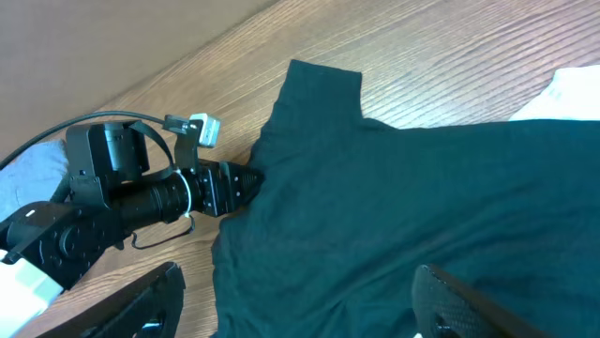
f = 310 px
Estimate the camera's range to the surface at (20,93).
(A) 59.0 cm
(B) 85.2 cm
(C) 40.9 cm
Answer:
(A)
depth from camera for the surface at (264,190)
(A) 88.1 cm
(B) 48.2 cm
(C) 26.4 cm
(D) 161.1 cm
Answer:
(B)
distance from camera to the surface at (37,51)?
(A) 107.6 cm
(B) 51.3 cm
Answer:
(B)
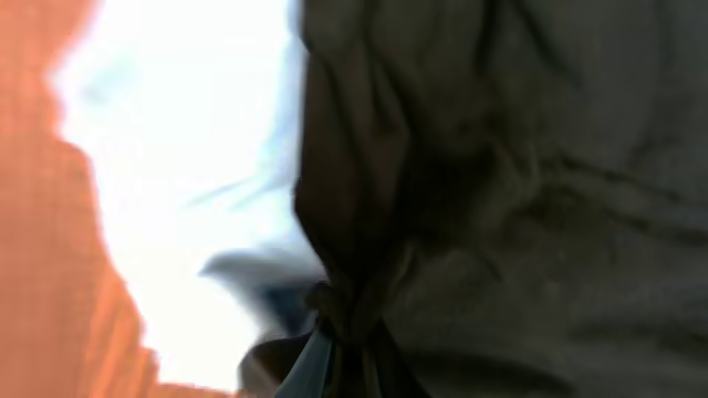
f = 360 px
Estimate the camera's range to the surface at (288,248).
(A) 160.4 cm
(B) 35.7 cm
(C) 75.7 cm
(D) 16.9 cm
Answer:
(D)
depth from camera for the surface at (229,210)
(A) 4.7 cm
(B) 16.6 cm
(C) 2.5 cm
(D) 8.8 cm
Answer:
(B)
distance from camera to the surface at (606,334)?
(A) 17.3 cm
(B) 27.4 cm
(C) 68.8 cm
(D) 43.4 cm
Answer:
(A)
